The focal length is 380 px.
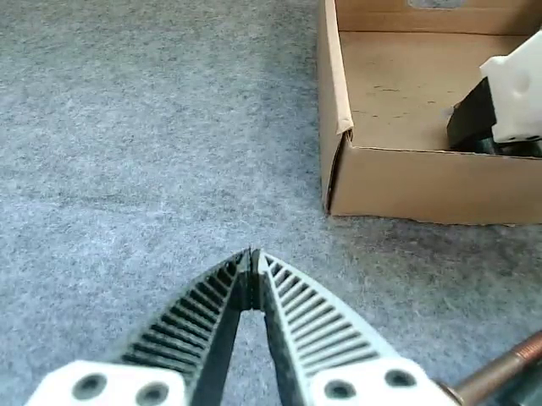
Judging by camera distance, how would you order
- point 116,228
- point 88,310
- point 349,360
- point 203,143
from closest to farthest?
point 349,360 < point 88,310 < point 116,228 < point 203,143

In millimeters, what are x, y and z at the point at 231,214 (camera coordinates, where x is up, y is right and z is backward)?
(-6, -22, -212)

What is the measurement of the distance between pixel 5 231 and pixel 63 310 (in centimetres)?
6.4

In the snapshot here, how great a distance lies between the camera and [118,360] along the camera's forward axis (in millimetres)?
81

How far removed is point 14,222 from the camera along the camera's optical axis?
0.212m

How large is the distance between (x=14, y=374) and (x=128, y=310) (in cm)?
5.3

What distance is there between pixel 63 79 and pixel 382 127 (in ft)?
0.755

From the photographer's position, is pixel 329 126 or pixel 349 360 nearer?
pixel 349 360

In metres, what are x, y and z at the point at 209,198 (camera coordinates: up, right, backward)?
(0.003, -0.035, -0.219)

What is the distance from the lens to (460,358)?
169 millimetres

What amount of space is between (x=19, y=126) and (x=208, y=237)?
15.9 cm

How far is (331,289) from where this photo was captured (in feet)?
0.609

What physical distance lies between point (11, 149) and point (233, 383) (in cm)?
20.2

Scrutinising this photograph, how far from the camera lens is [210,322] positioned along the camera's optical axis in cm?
9.7

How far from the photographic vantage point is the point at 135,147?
242 millimetres

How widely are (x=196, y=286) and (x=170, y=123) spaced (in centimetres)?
17.0

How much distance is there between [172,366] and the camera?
0.271ft

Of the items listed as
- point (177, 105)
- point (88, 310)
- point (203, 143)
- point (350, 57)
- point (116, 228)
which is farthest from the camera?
point (350, 57)

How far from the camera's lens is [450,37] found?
30.1 centimetres

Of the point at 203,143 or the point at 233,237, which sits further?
the point at 203,143

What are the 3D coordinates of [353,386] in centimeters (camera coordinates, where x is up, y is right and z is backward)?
(-3.5, 1.6, -7.3)

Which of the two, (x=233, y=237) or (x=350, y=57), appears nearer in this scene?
(x=233, y=237)

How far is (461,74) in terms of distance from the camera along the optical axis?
0.906 feet
